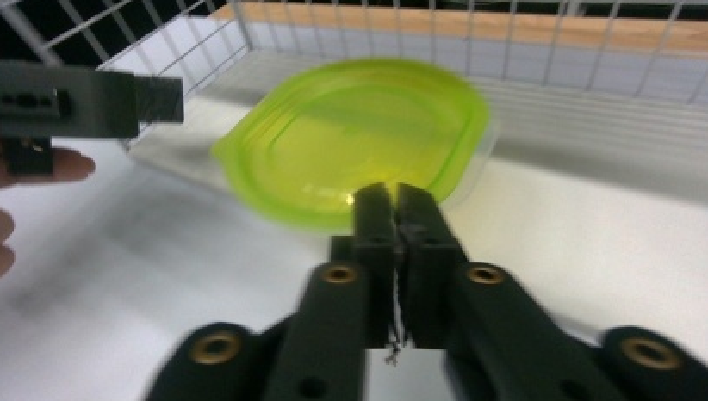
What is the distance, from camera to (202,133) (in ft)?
0.922

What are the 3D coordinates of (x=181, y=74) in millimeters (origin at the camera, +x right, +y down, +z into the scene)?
(-176, -129, 380)

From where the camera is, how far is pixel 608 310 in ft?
0.483

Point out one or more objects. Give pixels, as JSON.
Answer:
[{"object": "green lid", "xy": [359, 148]}]

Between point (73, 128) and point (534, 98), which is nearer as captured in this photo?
point (73, 128)

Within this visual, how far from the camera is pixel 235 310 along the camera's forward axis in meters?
0.194

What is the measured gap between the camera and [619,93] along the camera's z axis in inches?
8.89

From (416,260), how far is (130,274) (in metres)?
0.210

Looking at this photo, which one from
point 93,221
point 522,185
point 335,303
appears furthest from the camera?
point 93,221

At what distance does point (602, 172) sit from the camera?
0.624 feet

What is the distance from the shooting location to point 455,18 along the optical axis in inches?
14.57

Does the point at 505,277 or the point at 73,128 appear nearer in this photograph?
the point at 505,277

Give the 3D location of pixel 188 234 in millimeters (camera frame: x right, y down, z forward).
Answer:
(-104, 22, 235)

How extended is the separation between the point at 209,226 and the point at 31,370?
11.3cm

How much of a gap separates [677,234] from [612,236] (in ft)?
0.083

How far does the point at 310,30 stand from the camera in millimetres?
383

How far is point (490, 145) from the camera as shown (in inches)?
8.57

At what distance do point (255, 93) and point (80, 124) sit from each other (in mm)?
193
